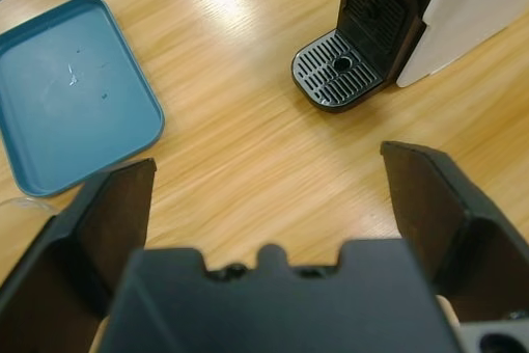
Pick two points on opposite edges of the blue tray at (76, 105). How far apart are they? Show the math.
Actual span ≈ 17.0 cm
Opposite edges: (0, 128), (135, 60)
Span in pixels = √((135 − 0)² + (128 − 60)²) = 151 px
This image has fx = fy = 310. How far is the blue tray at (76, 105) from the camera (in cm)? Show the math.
Depth = focal length × actual span / span in pixels = 310 × 17.0 / 151 = 34.9 cm
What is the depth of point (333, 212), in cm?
30.8
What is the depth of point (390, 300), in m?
0.05
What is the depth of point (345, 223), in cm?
30.4
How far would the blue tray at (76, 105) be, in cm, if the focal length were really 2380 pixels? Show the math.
Depth = focal length × actual span / span in pixels = 2380 × 17.0 / 151 = 267.9 cm
